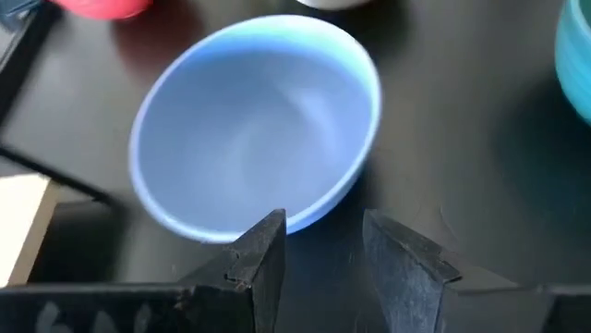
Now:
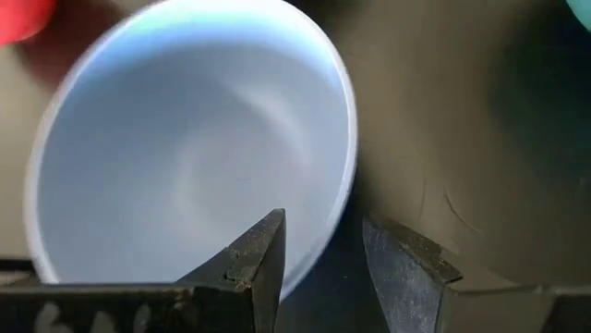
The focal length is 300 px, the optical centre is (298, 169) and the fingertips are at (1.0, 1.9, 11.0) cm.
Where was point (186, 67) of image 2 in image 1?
[258, 68]
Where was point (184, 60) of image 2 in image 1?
[258, 62]
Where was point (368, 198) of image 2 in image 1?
[372, 197]
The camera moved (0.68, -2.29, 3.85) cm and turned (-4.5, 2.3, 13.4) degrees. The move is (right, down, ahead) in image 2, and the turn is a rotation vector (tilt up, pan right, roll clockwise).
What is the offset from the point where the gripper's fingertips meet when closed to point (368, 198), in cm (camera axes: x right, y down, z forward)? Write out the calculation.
Match in image 1: (372, 197)
Lens distortion: small
With the camera's turn undone = (372, 197) rotated by (4.5, -2.3, -13.4) degrees = (361, 157)
Shift in y = 157 − 198 = -41 px
Pixels from centre = 157 − 169 = -12 px
Depth = (focal length × move down − pixels from centre × move ahead) / shift = (300 × (-2.29) − (-12) × 3.85) / (-41) = (-687 − (-46.2)) / (-41) = -640.8 / (-41) = 15.6 cm
Right of the camera = (x − centre x) × depth / focal length = (368 − 298) × 15.6 / 300 = 3.6 cm
Down from the camera = (y − centre y) × depth / focal length = (198 − 169) × 15.6 / 300 = 1.5 cm
Offset = (right, down, depth) − fingertips = (3.6, 1.5, 15.6) − (1.0, 1.9, 11.0) = (2.6, -0.4, 4.6) cm
Would closing now pinch that exact spot? no
